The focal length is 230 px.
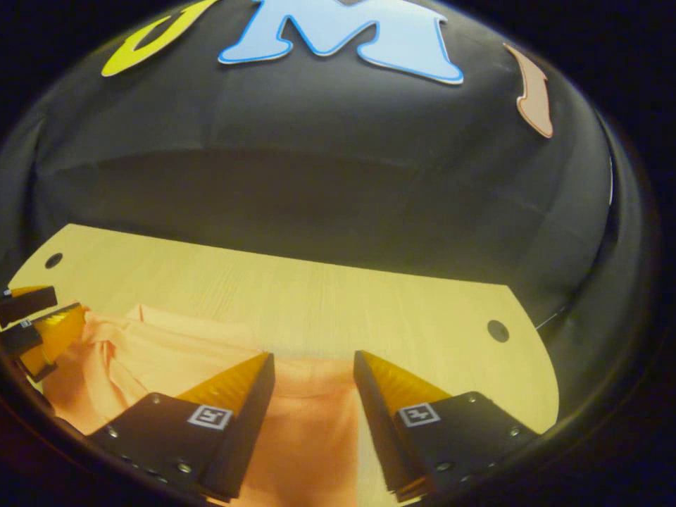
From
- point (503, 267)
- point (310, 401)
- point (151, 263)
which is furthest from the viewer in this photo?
point (503, 267)

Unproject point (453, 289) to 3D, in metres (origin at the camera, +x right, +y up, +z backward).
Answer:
(0.209, -0.071, -0.360)

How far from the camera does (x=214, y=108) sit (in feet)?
0.682

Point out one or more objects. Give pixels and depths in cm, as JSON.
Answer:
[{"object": "table", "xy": [355, 303], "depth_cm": 28.7}, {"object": "shirt", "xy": [172, 352], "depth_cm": 15.0}]

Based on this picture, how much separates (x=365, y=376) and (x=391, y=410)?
0.135 feet

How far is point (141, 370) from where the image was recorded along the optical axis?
118mm

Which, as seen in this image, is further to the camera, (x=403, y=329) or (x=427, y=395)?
(x=403, y=329)

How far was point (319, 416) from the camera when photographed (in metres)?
0.143

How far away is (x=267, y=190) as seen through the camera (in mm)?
288

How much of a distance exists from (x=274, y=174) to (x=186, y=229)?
0.604ft

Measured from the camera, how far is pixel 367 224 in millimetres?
329

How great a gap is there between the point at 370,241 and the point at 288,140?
205 millimetres

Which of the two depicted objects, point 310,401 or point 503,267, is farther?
point 503,267

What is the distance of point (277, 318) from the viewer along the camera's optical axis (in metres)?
0.237

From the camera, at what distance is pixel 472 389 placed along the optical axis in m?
0.184

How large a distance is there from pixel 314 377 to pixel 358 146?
1.000ft

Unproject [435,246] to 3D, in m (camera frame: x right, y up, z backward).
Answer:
(0.167, 0.015, -0.358)

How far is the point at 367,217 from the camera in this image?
12.73 inches
